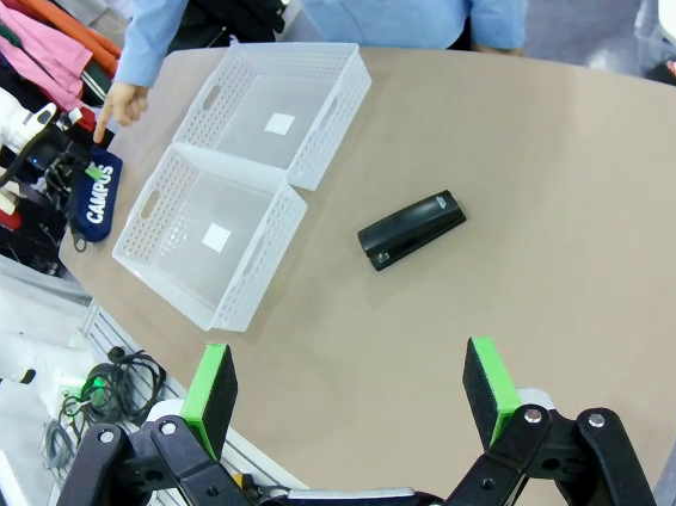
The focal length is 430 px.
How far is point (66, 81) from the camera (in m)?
1.562
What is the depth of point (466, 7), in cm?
60.4
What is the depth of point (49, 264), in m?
2.620
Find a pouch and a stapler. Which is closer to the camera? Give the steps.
Pouch: pixel (93, 196), depth ~ 81.9 cm
Stapler: pixel (412, 229), depth ~ 45.6 cm
Comparison: 45.6 < 81.9
Closer to the camera: stapler
